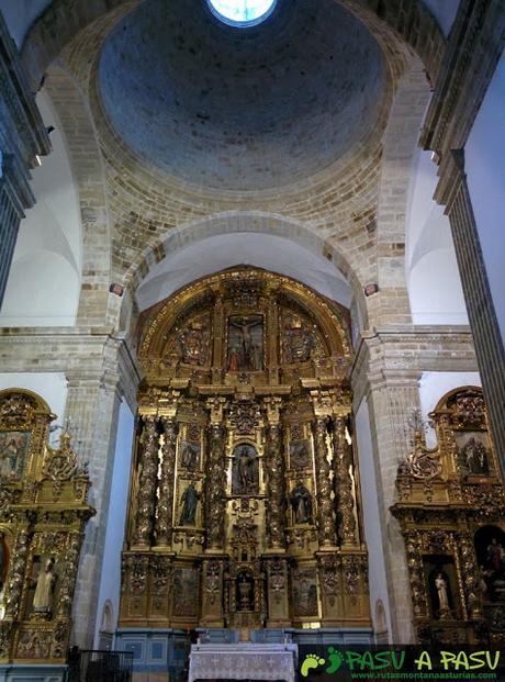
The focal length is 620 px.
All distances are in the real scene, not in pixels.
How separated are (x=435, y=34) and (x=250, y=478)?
10.0 metres

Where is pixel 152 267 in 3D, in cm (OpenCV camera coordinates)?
(-222, -163, 1375)

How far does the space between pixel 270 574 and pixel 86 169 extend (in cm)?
906

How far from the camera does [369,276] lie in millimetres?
12844

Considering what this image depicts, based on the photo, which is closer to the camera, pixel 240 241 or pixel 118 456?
pixel 118 456

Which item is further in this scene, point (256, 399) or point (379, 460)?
point (256, 399)

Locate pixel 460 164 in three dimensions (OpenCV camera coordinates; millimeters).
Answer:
(2255, -1916, 6742)

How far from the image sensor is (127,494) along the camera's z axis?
526 inches

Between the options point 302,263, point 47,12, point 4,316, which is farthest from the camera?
point 302,263

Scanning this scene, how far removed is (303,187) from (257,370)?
15.2ft

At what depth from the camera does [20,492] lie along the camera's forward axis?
1090 centimetres

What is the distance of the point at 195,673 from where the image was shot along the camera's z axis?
29.7ft

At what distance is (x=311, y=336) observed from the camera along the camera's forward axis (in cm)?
1571

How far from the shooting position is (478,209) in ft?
21.1

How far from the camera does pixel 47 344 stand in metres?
12.4

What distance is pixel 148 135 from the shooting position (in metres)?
13.3

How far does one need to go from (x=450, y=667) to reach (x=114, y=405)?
7.25 metres

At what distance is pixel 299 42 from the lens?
13695 mm

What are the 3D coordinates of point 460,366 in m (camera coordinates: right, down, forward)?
(3.98, 0.48, 11.90)

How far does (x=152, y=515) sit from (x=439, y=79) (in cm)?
1016

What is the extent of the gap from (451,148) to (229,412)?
30.6 ft

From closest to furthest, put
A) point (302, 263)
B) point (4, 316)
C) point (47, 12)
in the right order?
point (47, 12) → point (4, 316) → point (302, 263)

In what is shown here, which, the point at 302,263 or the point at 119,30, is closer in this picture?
the point at 119,30
